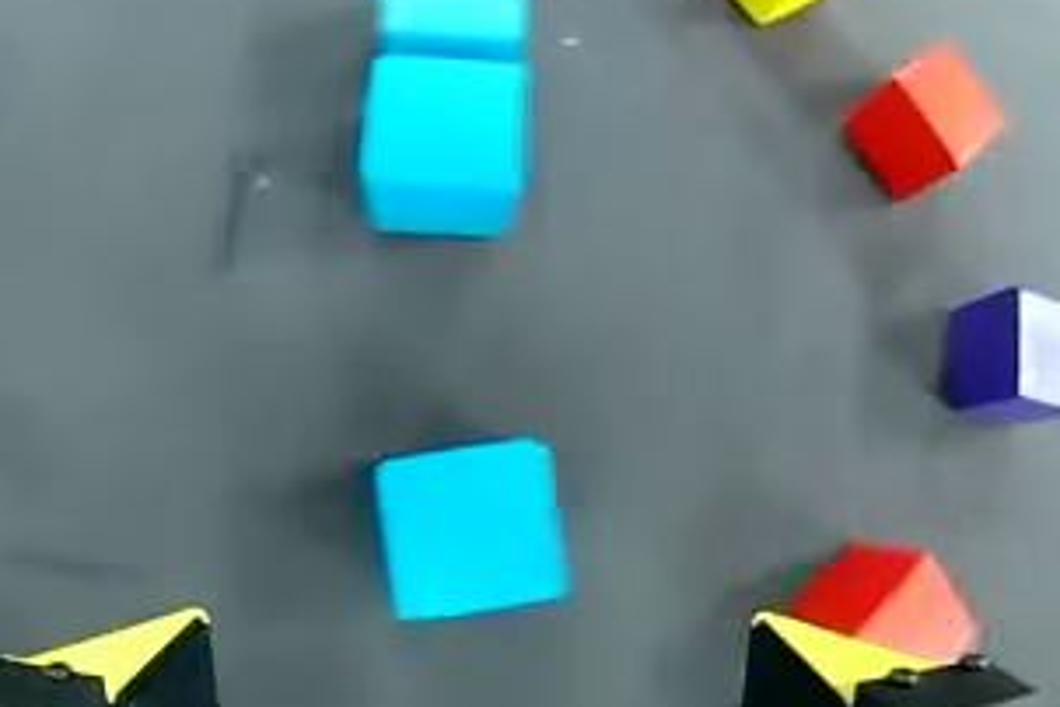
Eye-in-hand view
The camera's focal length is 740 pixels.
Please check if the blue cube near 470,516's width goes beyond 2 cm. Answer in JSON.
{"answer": true}

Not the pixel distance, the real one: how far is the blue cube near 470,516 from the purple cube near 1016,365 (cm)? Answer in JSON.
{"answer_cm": 14.0}

